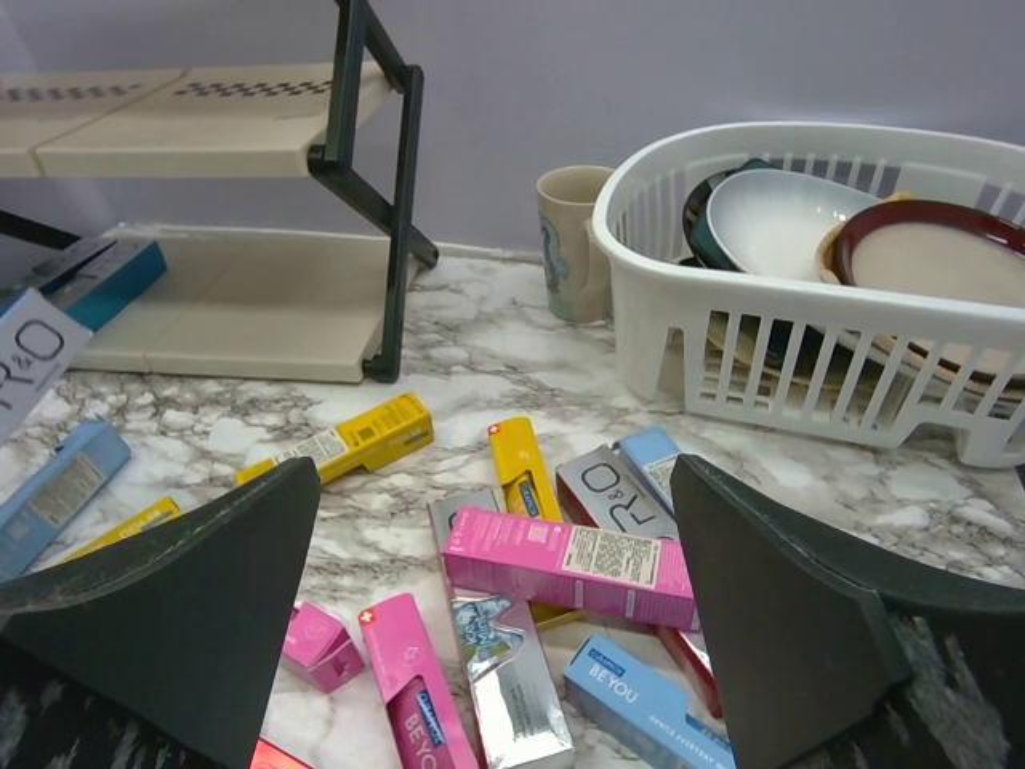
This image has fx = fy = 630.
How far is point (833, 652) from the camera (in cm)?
7.3
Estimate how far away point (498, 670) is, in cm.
35.7
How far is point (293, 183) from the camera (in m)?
0.82
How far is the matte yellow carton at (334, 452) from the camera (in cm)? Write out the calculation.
True span: about 3.8 cm
Endpoints: (325, 432), (344, 472)
Apparent span = sqrt((344 - 325)^2 + (472 - 432)^2) = 44 px
Depth = focal length * true span / apparent span = 630 * 3.8 / 44 = 54.4 cm
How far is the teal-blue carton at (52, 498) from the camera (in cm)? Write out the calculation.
True span: about 4.3 cm
Endpoints: (31, 478), (71, 517)
Apparent span = sqrt((71 - 31)^2 + (517 - 478)^2) = 56 px
Depth = focal length * true span / apparent span = 630 * 4.3 / 56 = 48.4 cm
